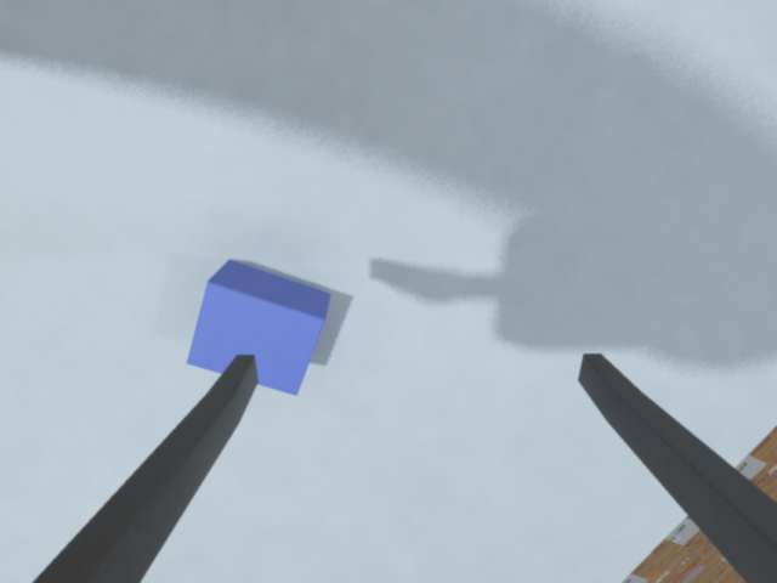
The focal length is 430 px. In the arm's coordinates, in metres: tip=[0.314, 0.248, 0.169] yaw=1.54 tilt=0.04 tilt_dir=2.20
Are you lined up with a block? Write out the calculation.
Block: pixel (259, 324)
Where the gripper would land: (397, 259)
Offset right in the image: about -0.065 m
Offset up in the image: about -0.019 m
Image right, in the arm's axes = (cos(yaw), sin(yaw)) = (cos(1.54), sin(1.54)) = (0.031, 1.000)
Image up, in the arm's axes = (-sin(yaw), cos(yaw)) = (-1.000, 0.031)
Move = offset right * image right + offset up * image up = -0.065 * (0.031, 1.000) + (-0.019) * (-1.000, 0.031) = (0.017, -0.066) m
Target = tip + move = (0.314, 0.248) + (0.017, -0.066) = (0.331, 0.182) m
Length of the move = sqrt(0.017^2 + (-0.066)^2) = 0.068 m
Lined up (within 0.02 m)? 0.068 >= 0.02, so no
